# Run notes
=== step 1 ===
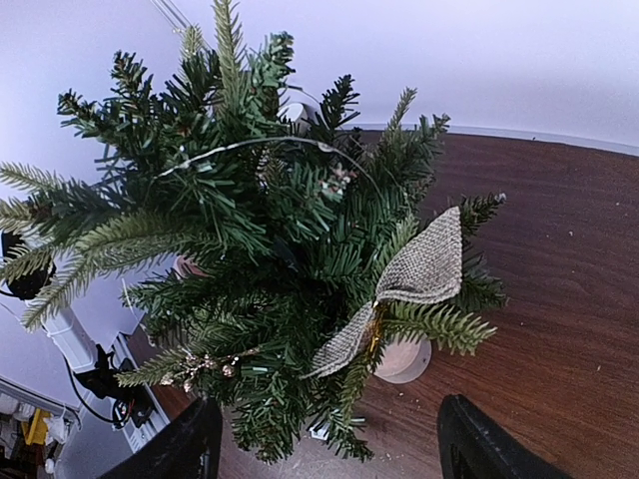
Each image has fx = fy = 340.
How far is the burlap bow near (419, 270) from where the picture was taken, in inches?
5.6
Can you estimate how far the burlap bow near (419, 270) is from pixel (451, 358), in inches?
10.6
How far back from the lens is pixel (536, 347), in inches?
12.1
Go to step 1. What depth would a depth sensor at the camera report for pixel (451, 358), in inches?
14.0
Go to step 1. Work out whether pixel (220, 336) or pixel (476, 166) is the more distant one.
pixel (476, 166)
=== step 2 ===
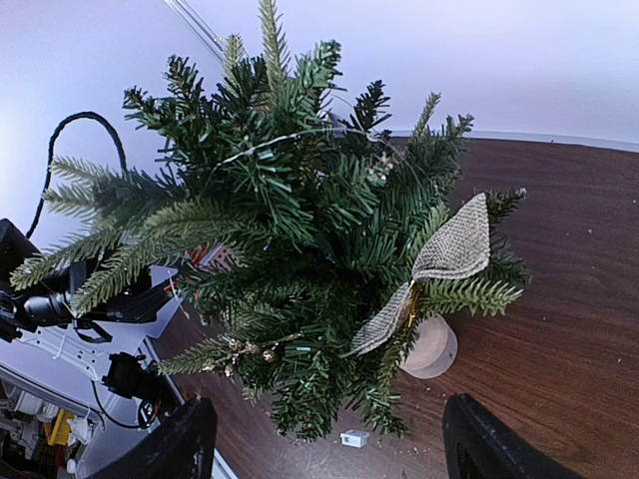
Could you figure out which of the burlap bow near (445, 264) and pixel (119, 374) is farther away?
pixel (119, 374)
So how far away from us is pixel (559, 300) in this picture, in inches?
13.0
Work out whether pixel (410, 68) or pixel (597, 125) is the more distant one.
pixel (410, 68)
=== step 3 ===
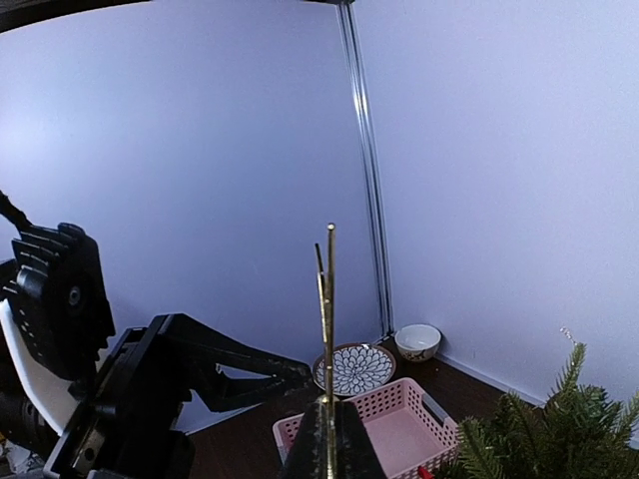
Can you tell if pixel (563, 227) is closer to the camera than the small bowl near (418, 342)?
yep
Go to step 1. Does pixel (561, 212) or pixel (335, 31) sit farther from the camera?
pixel (335, 31)
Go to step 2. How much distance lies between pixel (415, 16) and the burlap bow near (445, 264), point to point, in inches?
18.7
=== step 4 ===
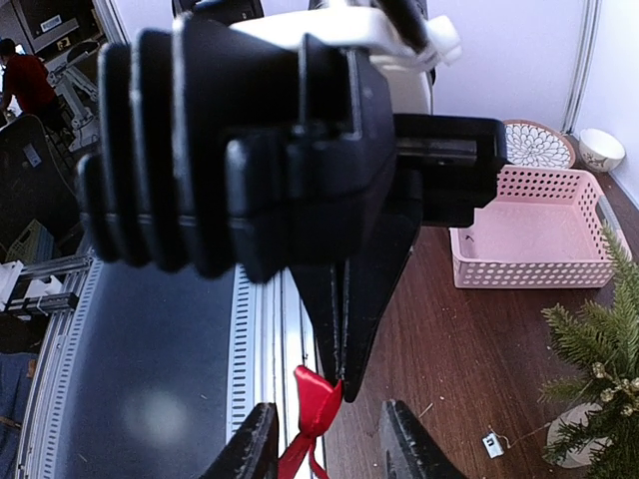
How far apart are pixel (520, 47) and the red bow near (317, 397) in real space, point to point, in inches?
31.8
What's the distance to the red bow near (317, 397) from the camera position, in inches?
3.3
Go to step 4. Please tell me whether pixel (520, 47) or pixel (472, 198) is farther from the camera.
pixel (520, 47)
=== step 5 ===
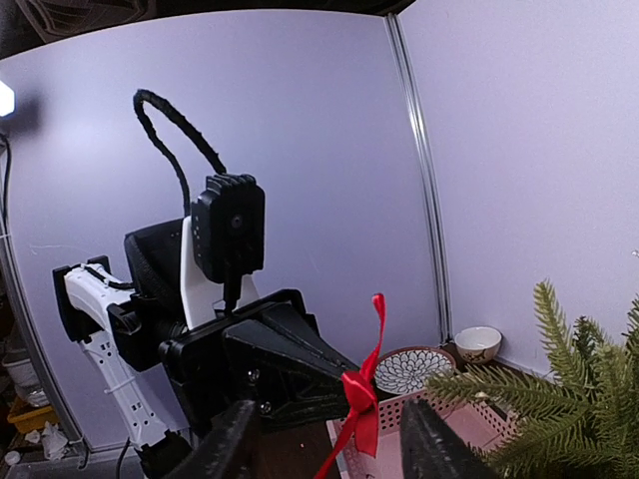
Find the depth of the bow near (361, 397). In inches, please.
5.0
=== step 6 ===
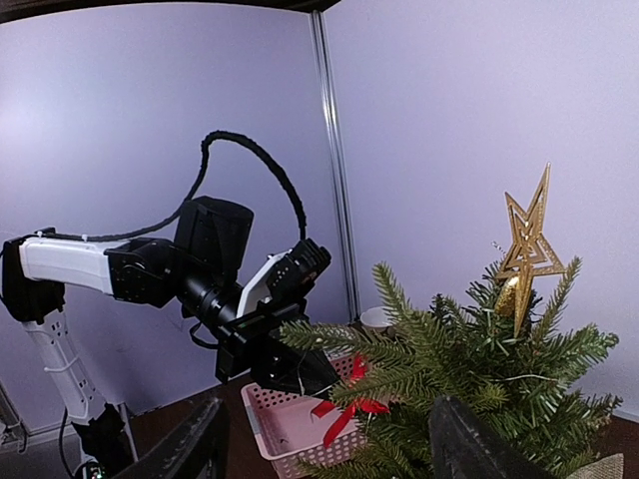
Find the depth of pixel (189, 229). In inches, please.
12.3
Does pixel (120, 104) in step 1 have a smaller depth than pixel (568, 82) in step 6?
yep
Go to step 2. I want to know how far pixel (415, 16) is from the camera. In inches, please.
17.6
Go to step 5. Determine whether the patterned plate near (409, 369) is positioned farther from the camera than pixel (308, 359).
yep
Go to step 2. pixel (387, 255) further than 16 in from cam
nope
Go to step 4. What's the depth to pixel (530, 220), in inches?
21.0
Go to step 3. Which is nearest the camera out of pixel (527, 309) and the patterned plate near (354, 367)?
pixel (527, 309)
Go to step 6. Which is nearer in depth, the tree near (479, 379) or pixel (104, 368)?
tree near (479, 379)
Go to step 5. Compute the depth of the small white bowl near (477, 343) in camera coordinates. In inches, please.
29.7
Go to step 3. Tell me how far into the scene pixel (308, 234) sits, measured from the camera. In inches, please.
31.9
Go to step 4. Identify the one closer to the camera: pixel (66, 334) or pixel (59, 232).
pixel (66, 334)
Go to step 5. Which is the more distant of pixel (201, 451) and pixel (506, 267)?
pixel (506, 267)
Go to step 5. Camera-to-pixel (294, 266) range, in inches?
29.3
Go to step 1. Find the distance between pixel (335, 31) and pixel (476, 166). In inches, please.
13.6
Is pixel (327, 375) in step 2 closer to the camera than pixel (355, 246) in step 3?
yep
